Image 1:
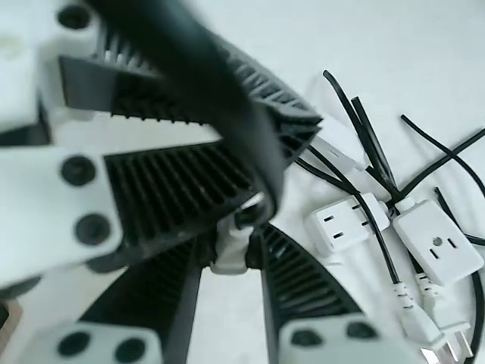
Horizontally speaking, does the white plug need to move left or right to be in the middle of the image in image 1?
Left.
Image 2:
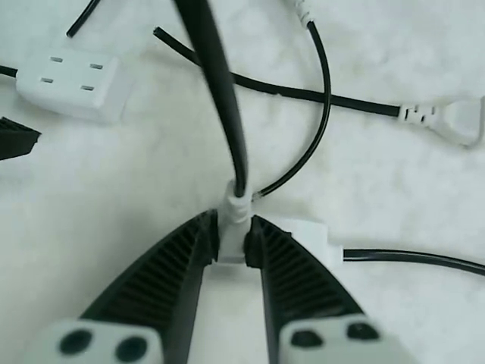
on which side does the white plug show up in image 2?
Left.
